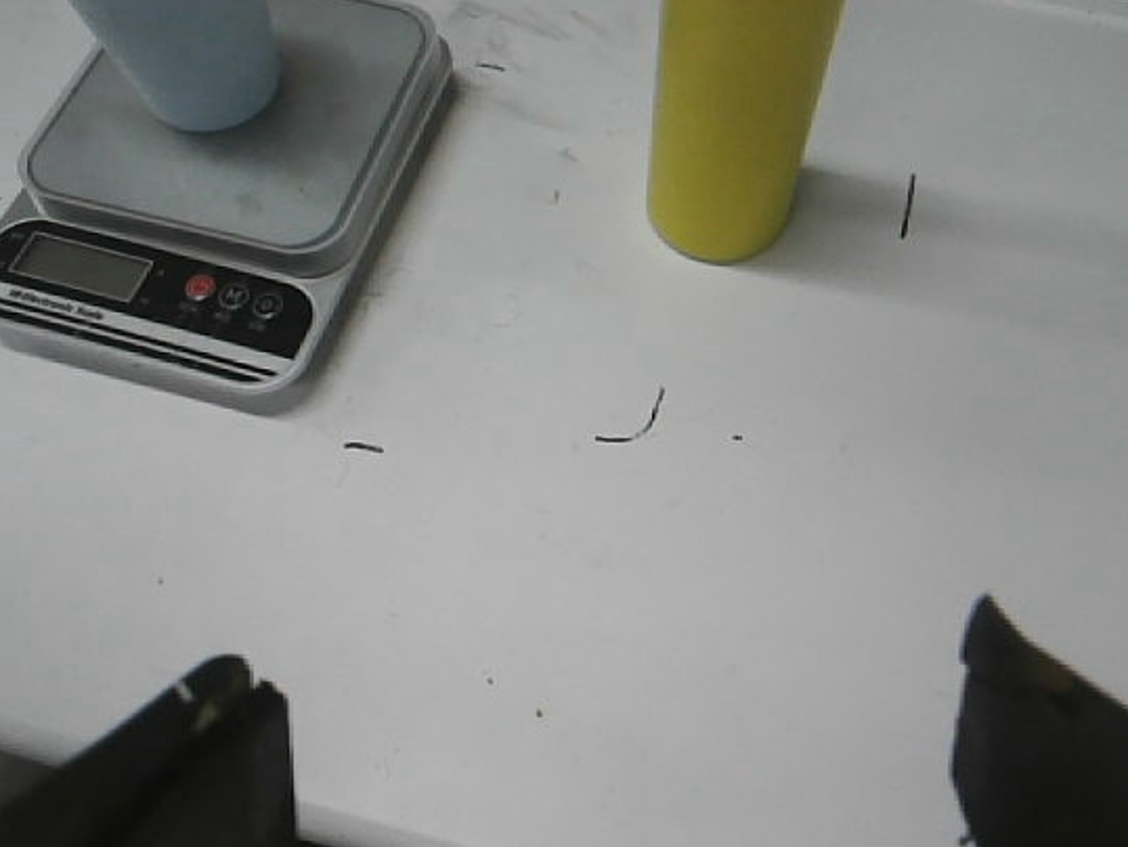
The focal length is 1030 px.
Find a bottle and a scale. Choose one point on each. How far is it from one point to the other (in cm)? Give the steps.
Bottle: at (749, 24), depth ~ 33.3 cm
Scale: at (162, 254), depth ~ 42.2 cm
Offset across the image ~ 23.2 cm
Depth offset = 42.2 - 33.3 = 8.9 cm
Distance = sqrt(offset across the image**2 + depth offset**2) = sqrt(23.2**2 + 8.9**2) = 24.8 cm
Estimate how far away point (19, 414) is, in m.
0.412
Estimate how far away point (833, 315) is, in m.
0.439
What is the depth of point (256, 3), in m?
0.396
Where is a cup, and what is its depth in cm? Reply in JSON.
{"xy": [185, 24], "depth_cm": 37.3}
